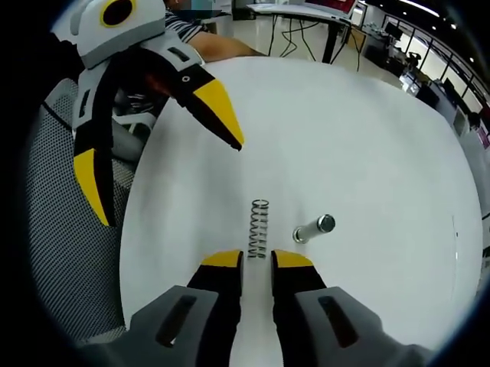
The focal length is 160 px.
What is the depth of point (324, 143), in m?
0.189
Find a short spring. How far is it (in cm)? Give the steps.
Pixel: (257, 238)
Opposite edges: (256, 257), (260, 199)
Span in the image = sqrt((260 - 256)^2 + (257 - 199)^2) = 58 px
True span ≈ 5.4 cm
Distance from the camera = focal length * true span / span in the image = 160 * 5.4 / 58 = 14.9 cm
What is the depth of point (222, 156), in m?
0.181
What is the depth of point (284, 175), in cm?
16.8
